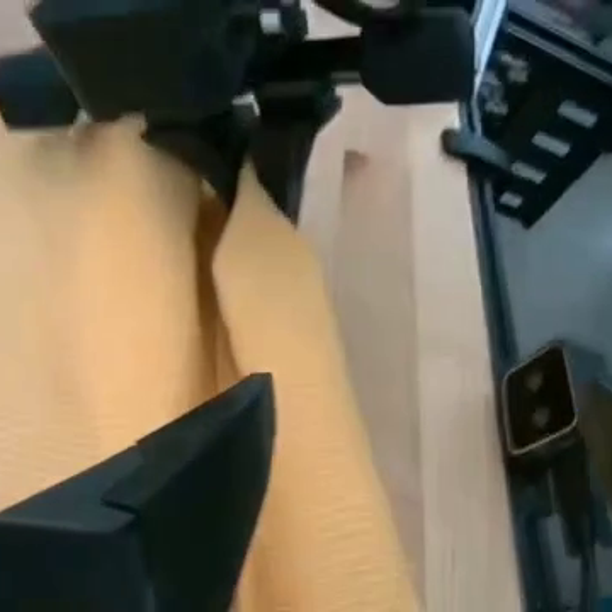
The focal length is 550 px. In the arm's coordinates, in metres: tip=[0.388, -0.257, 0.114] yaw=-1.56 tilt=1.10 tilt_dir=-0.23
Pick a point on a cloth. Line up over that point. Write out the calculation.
Cloth: pixel (60, 300)
Going straight down, the gripper lands at: (262, 560)
Error right in the picture ≈ -0.093 m
Error up in the picture ≈ 0.083 m
Picture right, in the arm's axes = (cos(yaw), sin(yaw)) = (cos(-1.56), sin(-1.56)) = (0.011, -1.000)
Picture up, in the arm's axes = (-sin(yaw), cos(yaw)) = (1.000, 0.011)
Move = error right × picture right + error up × picture up = -0.093 × (0.011, -1.000) + 0.083 × (1.000, 0.011) = (0.082, 0.094) m
New position = tip + move = (0.388, -0.257) + (0.082, 0.094) = (0.470, -0.163) m
Length of the move = √(0.082² + 0.094²) = 0.125 m
Lined up before the move (within 0.02 m)? 0.125 ≥ 0.02, so no
